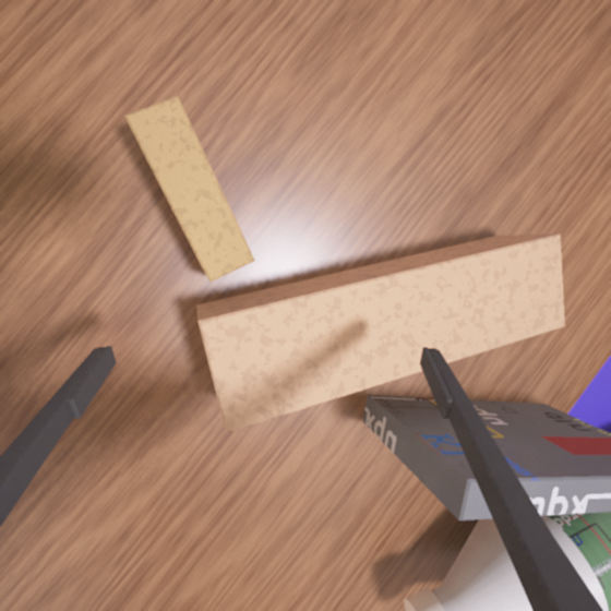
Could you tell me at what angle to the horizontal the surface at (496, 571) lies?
74 deg
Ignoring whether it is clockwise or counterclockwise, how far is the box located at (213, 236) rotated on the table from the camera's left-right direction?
66 deg
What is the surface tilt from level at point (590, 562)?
42 deg
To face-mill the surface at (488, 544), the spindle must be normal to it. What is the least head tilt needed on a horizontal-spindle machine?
8 deg
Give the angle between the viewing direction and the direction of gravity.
19 deg
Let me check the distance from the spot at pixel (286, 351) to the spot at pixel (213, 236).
5.1 cm
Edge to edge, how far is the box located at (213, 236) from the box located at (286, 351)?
1.2 cm
